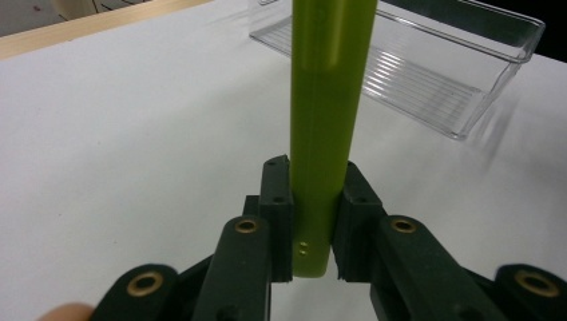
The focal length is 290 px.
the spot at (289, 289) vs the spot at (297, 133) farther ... the spot at (289, 289)
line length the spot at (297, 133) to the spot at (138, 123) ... 196 mm
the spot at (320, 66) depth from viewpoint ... 60 mm
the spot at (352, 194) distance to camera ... 80 mm
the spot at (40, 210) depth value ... 170 mm
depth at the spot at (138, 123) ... 227 mm
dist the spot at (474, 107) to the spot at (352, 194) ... 248 mm
